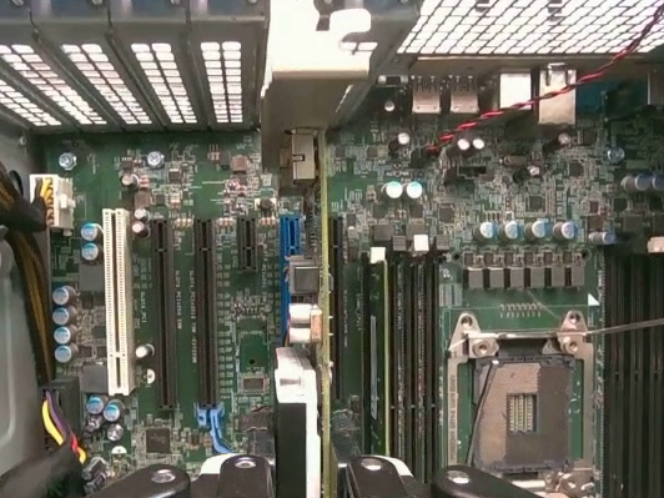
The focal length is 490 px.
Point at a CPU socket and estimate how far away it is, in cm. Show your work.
Location: (521, 411)
Endpoints: (448, 403), (592, 403)
Size in pixels = 592 − 448 = 144 px
Real size ≈ 7.5 cm
Depth = focal length × real size ÷ size in pixels = 490 × 7.5 ÷ 144 = 25.5 cm
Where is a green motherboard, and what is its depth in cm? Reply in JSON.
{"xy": [234, 348], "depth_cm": 24.1}
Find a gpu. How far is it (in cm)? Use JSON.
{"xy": [298, 424], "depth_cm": 12.4}
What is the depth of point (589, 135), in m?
0.243
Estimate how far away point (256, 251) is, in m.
0.234
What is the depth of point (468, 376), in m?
0.245
